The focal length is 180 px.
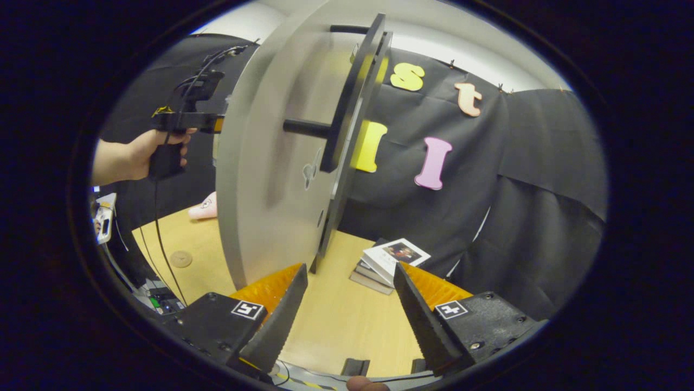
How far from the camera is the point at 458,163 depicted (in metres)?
0.715

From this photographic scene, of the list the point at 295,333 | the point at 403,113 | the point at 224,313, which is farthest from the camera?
the point at 403,113

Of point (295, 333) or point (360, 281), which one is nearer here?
point (295, 333)

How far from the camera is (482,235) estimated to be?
0.748m

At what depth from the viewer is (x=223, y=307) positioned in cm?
6.5

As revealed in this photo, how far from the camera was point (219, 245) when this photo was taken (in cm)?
49.5

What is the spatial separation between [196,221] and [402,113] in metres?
1.085

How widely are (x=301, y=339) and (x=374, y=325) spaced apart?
0.662 ft

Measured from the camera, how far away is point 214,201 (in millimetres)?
601

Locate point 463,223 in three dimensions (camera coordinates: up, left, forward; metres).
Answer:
(-0.068, -0.634, 0.790)

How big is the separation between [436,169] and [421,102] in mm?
404

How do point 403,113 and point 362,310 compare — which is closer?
point 362,310

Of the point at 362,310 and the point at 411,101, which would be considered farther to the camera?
the point at 411,101

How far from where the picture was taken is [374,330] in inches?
14.49

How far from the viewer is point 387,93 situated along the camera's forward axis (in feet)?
2.267

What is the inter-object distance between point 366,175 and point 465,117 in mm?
670

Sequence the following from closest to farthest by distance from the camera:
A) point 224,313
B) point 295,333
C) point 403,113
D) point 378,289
point 224,313
point 295,333
point 378,289
point 403,113

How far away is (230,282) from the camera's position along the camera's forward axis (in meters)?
0.392

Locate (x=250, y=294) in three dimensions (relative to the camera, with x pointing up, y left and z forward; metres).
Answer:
(-0.061, 0.061, 0.093)

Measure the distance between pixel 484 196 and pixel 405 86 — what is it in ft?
2.539

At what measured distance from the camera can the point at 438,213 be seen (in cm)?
79.4

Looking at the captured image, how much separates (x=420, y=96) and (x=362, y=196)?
67.4 cm

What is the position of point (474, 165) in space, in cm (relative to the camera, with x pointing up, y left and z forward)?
(26.9, -67.1, 70.3)
